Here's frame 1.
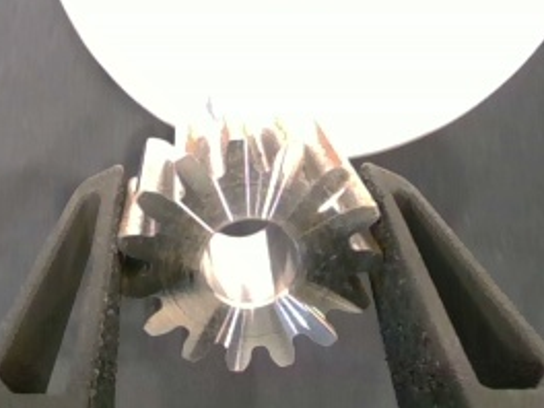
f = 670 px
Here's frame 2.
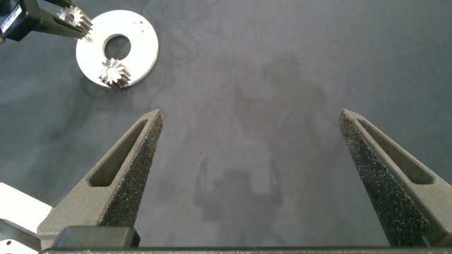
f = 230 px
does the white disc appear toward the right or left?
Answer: left
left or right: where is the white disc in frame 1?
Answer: right
